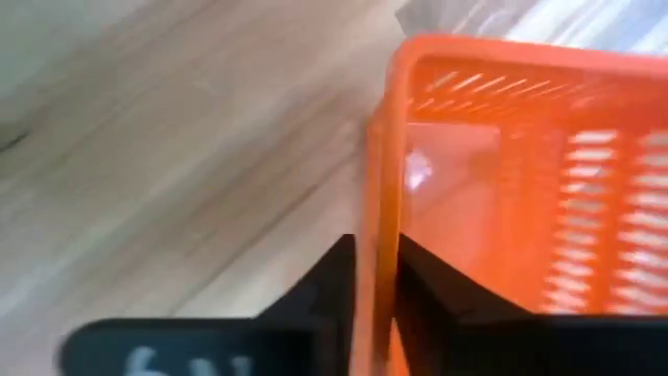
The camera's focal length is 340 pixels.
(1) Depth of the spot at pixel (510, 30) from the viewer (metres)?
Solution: 0.177 m
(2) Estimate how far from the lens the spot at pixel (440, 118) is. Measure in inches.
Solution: 5.6 in
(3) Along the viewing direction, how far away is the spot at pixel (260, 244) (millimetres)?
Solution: 138 mm
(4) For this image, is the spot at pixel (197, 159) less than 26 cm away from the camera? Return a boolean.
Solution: true
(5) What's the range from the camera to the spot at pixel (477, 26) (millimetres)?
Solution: 167 mm
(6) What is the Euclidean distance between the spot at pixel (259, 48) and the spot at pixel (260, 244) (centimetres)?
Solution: 7.6 cm
